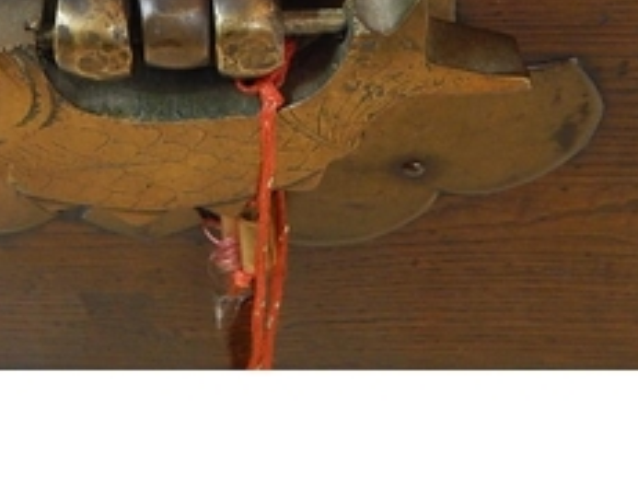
[request] I want to know how far the red cord is from the camera.
(1) 113 cm
(2) 29 cm
(3) 57 cm
[reply] (3)
